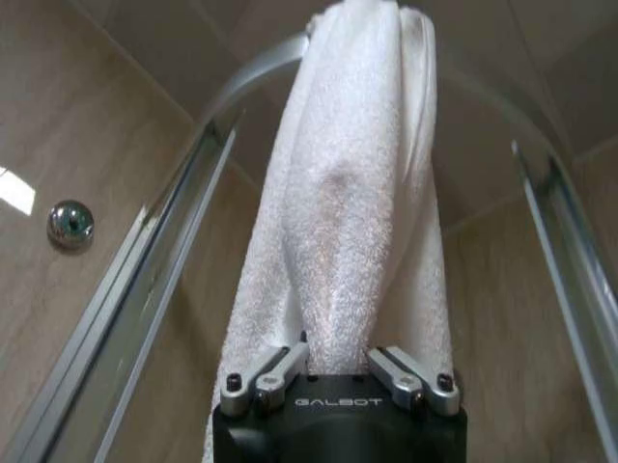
**Say the depth of point (x=57, y=244). (Unit: centimetres) A rough figure will do. Write numbers in words.**
seventy-three centimetres

**How far back from the lens is point (x=73, y=157) in centimetres? A rough figure will do. Write numbers in words.**
eighty centimetres

**So how far away from us is point (x=46, y=303) in this picture in centimetres? A rough figure will do. Write numbers in words.**
sixty-eight centimetres

